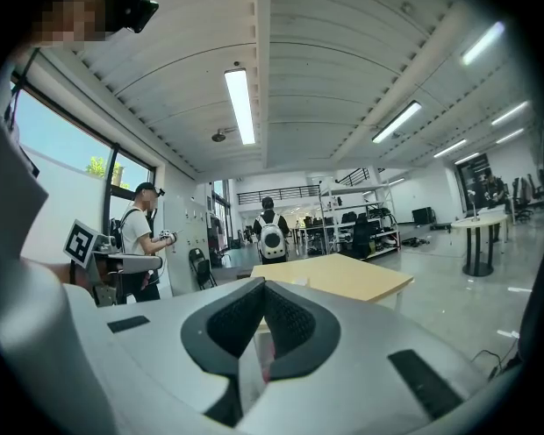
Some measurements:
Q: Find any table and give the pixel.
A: (348, 276)
